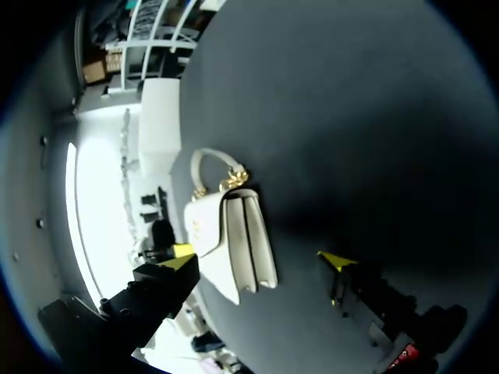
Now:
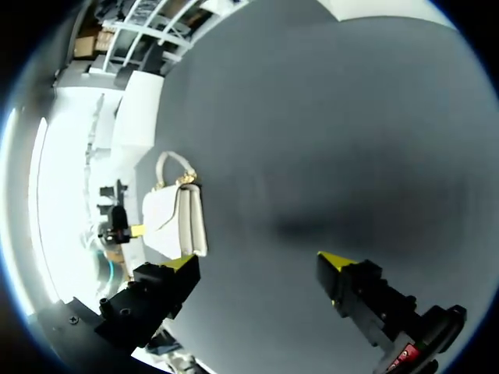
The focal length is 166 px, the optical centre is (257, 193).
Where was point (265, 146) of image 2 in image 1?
[307, 124]
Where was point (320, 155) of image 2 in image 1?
[389, 126]
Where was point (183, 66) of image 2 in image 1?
[195, 60]
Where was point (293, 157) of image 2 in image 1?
[350, 132]
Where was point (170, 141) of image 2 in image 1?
[199, 140]
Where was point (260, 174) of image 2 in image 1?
[306, 163]
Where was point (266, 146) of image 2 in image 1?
[308, 123]
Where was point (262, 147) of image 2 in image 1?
[303, 126]
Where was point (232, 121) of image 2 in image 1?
[258, 101]
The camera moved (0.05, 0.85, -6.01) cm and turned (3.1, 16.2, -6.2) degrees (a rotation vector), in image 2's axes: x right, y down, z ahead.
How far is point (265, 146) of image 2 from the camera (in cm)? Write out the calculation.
Match in image 1: (307, 124)
Lens distortion: too large to triangulate
Estimated depth ≈ 20.2 cm
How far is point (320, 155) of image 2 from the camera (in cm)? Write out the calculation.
Match in image 1: (389, 126)
Lens distortion: too large to triangulate
Estimated depth ≈ 16.1 cm
